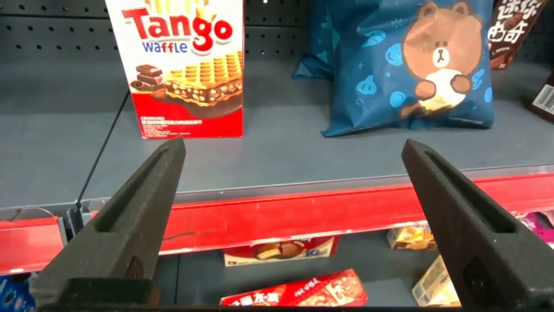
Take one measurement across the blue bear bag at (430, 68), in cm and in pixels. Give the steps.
Actual size ≈ 14.9 cm
Endpoints: (335, 68), (489, 68)
Size in pixels = 489 - 335 = 154 px
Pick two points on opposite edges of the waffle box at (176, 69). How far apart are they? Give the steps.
Actual size ≈ 9.6 cm
Endpoints: (125, 69), (242, 69)
Size in pixels = 242 - 125 = 117 px
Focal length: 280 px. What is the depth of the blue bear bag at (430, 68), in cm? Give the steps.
Distance from the camera = focal length × actual size / size in pixels = 280 × 14.9 / 154 = 27.1 cm
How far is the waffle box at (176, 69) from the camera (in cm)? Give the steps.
Distance from the camera = focal length × actual size / size in pixels = 280 × 9.6 / 117 = 23.0 cm
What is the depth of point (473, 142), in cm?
29.9
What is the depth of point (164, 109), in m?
0.25
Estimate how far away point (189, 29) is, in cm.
21.4
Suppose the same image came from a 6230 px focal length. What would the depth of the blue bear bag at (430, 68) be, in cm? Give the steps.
Distance from the camera = focal length × actual size / size in pixels = 6230 × 14.9 / 154 = 602.8 cm
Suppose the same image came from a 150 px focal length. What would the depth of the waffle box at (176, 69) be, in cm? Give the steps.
Distance from the camera = focal length × actual size / size in pixels = 150 × 9.6 / 117 = 12.3 cm
